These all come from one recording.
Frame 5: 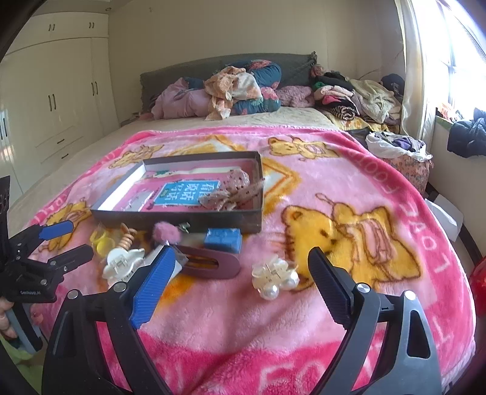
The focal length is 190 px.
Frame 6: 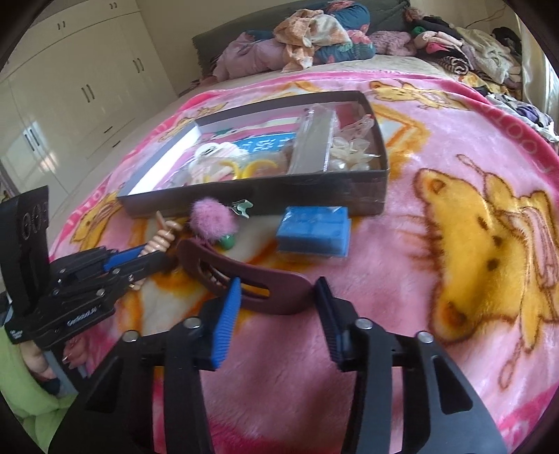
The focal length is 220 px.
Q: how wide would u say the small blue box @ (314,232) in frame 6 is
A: 4.3cm
